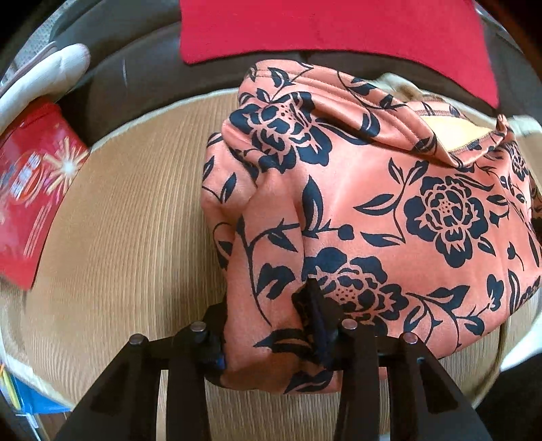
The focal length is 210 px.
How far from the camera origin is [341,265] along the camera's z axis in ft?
0.426

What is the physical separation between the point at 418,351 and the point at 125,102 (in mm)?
436

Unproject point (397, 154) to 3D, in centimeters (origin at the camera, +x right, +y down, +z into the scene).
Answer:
(11.5, -7.1, 15.5)

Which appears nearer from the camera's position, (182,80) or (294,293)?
(294,293)

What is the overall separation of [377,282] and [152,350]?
136 millimetres

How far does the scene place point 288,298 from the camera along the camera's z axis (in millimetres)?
98

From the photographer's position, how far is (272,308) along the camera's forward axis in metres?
0.094

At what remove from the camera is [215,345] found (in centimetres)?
7.4

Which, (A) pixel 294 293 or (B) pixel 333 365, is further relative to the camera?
(A) pixel 294 293

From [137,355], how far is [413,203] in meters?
0.202

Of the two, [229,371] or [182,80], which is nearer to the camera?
[229,371]

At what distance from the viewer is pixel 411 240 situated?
0.135 m

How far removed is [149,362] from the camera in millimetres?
62

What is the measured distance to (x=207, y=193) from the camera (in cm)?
13.0

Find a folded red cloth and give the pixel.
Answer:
[338, 26]

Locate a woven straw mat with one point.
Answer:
[135,221]

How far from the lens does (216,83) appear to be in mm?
241

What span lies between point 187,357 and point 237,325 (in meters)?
0.028

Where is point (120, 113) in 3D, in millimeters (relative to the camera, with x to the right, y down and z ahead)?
(-257, -204, 243)
